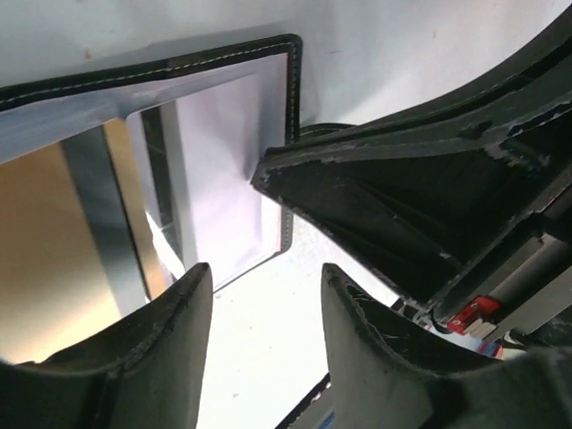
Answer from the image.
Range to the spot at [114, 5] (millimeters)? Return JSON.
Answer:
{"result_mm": 116}
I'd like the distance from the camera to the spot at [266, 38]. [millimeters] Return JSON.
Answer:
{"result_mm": 156}
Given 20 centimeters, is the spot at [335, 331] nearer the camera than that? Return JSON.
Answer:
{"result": true}
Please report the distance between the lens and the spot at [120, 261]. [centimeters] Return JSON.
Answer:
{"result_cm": 14}
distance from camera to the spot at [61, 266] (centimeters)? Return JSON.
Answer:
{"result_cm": 12}
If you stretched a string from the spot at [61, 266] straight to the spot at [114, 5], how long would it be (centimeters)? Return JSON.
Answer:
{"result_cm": 7}
